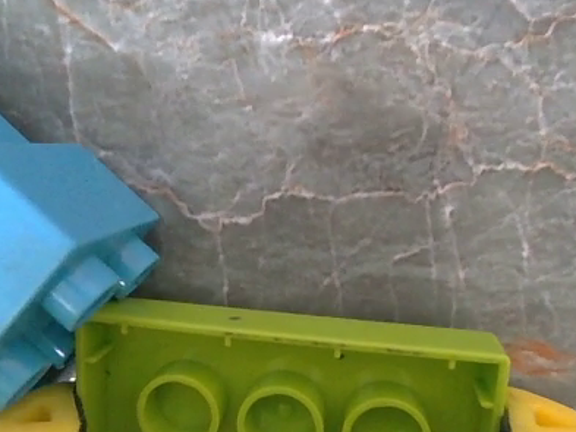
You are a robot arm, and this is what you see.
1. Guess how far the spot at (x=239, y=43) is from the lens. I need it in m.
0.094 m.
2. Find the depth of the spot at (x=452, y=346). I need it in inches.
3.2 in.
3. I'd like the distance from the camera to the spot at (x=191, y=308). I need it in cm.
8.9 cm.
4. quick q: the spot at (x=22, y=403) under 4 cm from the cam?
No.
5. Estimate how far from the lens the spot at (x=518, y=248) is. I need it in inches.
3.7 in.
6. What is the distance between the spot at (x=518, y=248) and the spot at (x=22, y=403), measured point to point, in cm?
8.0 cm.
